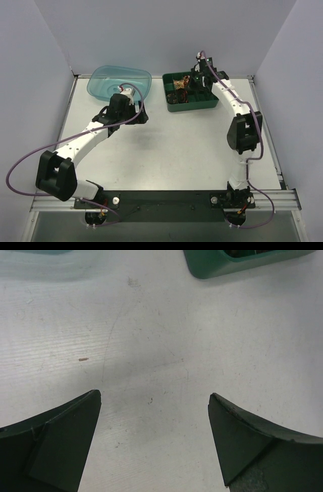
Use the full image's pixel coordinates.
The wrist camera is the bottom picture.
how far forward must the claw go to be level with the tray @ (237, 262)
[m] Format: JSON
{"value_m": 0.194}
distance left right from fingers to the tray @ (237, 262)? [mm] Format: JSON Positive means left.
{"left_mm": -102}
